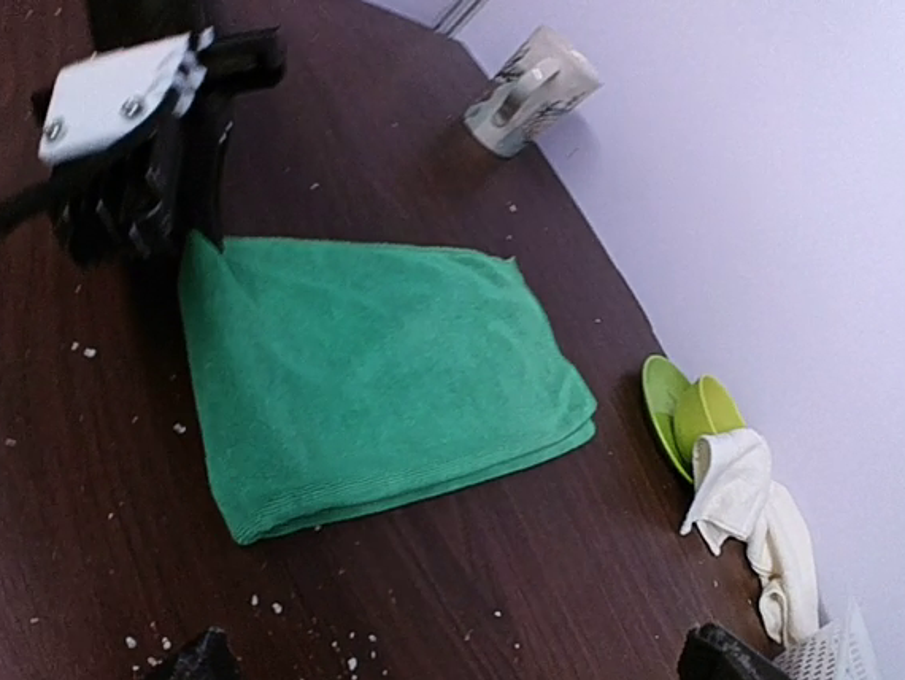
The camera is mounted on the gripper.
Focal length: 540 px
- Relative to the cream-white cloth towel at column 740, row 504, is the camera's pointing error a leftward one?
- yes
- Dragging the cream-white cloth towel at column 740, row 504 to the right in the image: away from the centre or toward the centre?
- away from the centre
